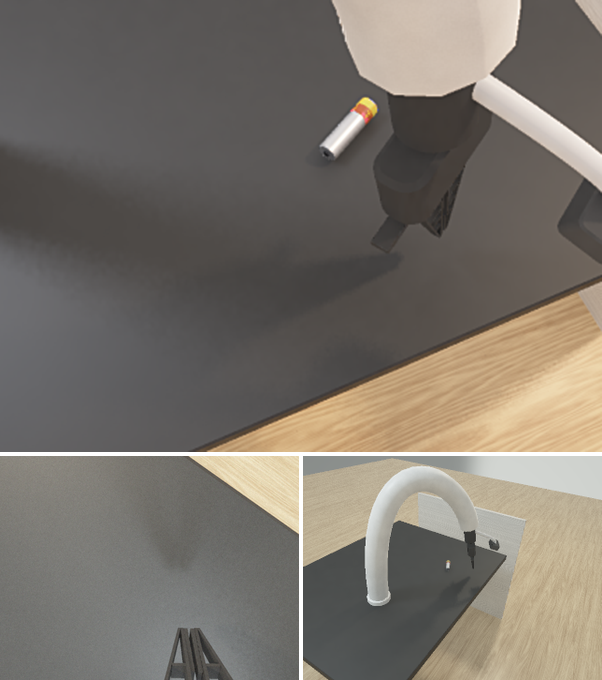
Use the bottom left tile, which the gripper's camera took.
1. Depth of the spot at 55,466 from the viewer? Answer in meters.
Around 0.146m.
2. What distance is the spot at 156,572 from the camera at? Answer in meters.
That's 0.158m.
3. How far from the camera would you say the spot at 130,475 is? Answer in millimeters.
141mm, roughly.
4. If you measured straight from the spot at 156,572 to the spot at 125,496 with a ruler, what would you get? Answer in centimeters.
My estimate is 5.4cm.
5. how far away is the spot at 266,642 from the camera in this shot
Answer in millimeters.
Estimated at 163mm.
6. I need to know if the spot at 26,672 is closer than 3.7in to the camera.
no
